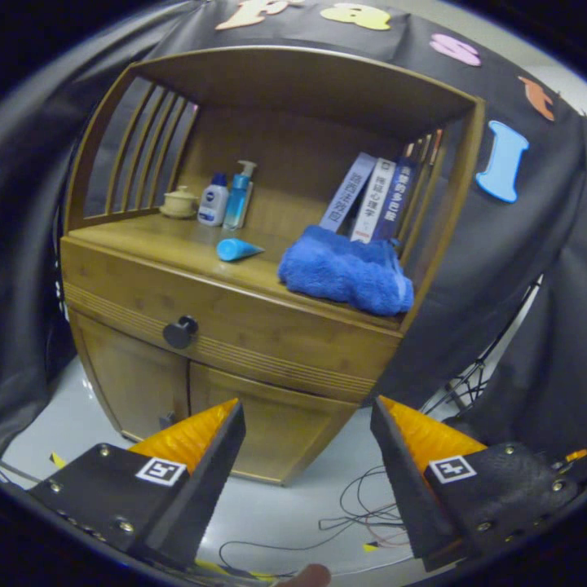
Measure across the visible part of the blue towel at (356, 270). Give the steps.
Real size ≈ 16.4 cm
Endpoints: (286, 251), (412, 285)
Size in pixels = √((412 − 286)² + (285 − 251)²) = 131 px
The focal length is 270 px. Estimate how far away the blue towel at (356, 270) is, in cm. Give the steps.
Depth = focal length × real size / size in pixels = 270 × 16.4 / 131 = 33.8 cm
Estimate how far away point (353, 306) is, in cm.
33.0
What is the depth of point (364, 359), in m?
0.349
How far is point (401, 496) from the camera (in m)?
0.071
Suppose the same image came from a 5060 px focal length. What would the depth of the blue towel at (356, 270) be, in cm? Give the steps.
Depth = focal length × real size / size in pixels = 5060 × 16.4 / 131 = 633.5 cm
